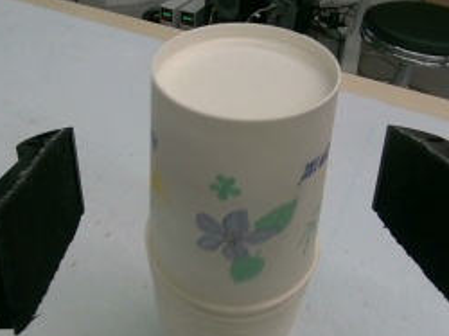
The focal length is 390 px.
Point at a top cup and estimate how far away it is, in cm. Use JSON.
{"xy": [246, 78], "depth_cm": 12.0}
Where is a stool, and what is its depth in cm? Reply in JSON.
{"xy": [421, 31], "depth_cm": 99.0}
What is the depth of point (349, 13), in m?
1.97
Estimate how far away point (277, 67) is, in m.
0.12
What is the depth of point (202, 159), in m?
0.11
